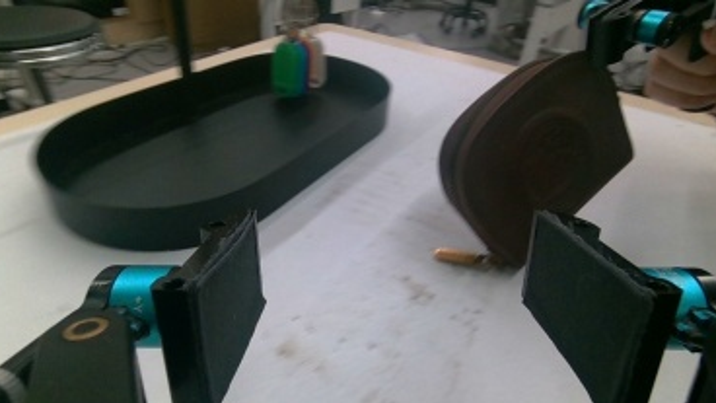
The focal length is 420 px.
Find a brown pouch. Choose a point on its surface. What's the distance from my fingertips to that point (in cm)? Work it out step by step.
Where the fingertips would meet: pixel (392, 261), depth ≈ 11.4 cm
Brown pouch: pixel (537, 143), depth ≈ 22.1 cm
Forward = object depth - fingertip depth = 22.1 - 11.4 = 10.7 cm
Right of the fingertips ≈ 8.6 cm
Down from the fingertips ≈ -5.5 cm
Distance = √(forward² + right² + down²) = √(10.7² + 8.6² + (-5.5)²) = 14.8 cm
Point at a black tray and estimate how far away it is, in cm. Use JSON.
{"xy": [199, 150], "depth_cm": 32.0}
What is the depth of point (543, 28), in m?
2.499
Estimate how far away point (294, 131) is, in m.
0.358
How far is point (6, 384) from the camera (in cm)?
6.1
